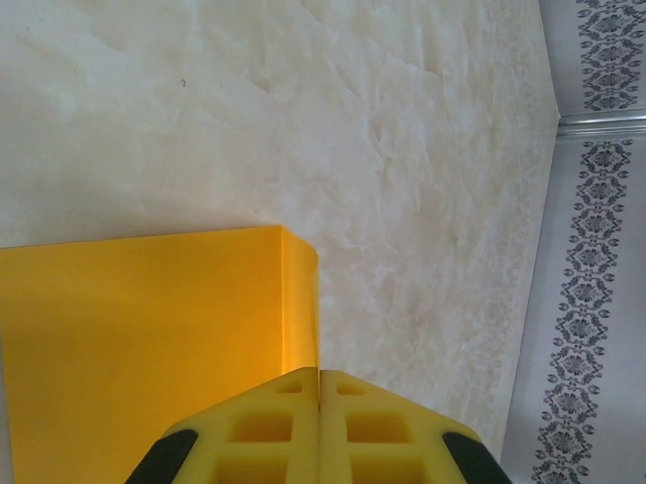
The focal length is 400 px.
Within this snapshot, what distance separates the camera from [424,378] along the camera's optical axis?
0.311 metres

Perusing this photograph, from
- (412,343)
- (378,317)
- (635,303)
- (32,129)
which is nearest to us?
(32,129)

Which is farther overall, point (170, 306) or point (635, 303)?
point (635, 303)

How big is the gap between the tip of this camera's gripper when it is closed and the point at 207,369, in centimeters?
3.4

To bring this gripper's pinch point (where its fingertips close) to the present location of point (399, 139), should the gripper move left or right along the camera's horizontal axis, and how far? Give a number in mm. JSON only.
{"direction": "right", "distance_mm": 49}

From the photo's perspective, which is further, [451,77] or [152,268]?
[451,77]

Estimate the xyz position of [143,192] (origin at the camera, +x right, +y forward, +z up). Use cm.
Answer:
(-5.1, 11.8, 1.6)

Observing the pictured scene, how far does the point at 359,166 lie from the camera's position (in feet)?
0.680

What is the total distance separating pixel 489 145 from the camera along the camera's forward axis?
1.242 ft

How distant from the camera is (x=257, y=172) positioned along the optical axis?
0.499 feet

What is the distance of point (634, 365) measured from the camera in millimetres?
584

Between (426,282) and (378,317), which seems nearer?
(378,317)

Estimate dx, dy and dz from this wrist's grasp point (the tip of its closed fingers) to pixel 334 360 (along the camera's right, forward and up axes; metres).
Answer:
(0.009, 0.114, -0.026)

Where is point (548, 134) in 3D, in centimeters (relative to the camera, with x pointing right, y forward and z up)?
(36.6, 62.0, 17.5)

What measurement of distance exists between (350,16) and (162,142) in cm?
12.1

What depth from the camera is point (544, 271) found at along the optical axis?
68.5 cm

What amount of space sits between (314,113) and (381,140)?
6.0 cm

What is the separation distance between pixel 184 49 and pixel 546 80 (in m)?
0.604

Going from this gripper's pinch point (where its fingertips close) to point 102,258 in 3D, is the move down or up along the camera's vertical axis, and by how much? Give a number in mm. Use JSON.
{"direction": "up", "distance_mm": 31}

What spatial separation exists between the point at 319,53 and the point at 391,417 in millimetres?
154

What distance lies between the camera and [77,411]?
0.337 ft

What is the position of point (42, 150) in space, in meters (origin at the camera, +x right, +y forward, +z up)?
(-0.067, 0.097, 0.023)

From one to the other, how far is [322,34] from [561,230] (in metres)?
0.673

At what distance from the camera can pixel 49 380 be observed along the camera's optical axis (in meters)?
0.099

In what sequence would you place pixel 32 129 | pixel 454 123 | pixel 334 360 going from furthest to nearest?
1. pixel 454 123
2. pixel 334 360
3. pixel 32 129

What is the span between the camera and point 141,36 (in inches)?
4.42

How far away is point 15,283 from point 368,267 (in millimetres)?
167
